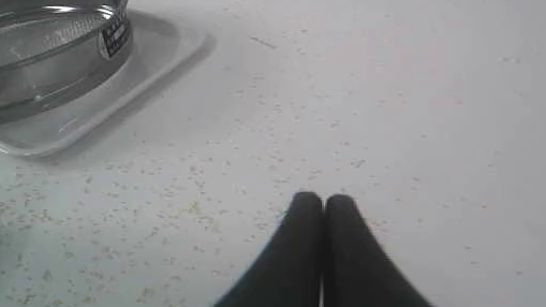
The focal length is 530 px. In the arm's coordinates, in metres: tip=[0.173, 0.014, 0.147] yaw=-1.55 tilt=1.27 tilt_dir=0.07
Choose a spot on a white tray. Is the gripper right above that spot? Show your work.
White tray: at (155, 55)
Spot straight below the gripper: below the image
Error right in the image ≈ -0.175 m
Error up in the image ≈ 0.332 m
Image right, in the arm's axes = (cos(yaw), sin(yaw)) = (cos(-1.55), sin(-1.55)) = (0.021, -1.000)
Image up, in the arm's axes = (-sin(yaw), cos(yaw)) = (1.000, 0.021)
Move = error right · image right + error up · image up = -0.175 · (0.021, -1.000) + 0.332 · (1.000, 0.021) = (0.328, 0.182) m
Target = tip + move = (0.173, 0.014) + (0.328, 0.182) = (0.501, 0.196) m
Length of the move = √(0.328² + 0.182²) = 0.375 m
Lined up (within 0.02 m)? 0.375 ≥ 0.02, so no
